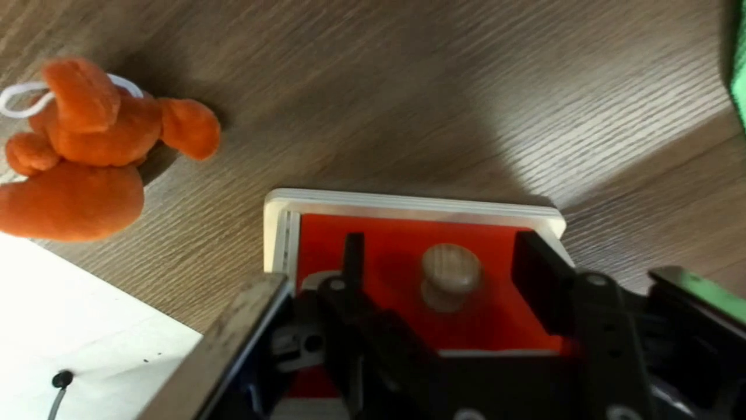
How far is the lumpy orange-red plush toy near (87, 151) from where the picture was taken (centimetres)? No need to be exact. 14 cm.
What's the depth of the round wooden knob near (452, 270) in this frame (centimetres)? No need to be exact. 16 cm.
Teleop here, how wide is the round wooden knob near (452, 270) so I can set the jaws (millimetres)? 22 mm.
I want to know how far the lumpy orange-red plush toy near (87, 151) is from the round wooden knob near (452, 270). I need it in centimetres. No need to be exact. 13 cm.
